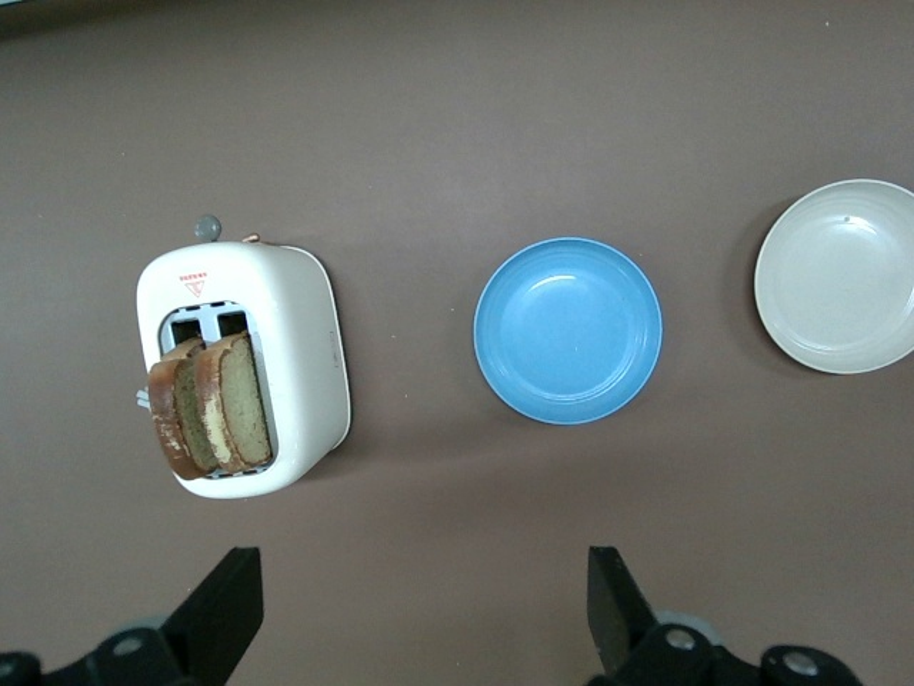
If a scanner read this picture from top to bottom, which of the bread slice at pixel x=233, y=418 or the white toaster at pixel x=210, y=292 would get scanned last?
the bread slice
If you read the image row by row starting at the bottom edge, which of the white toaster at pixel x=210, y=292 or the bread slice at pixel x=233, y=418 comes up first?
the bread slice
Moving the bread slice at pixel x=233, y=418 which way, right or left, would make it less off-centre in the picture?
right
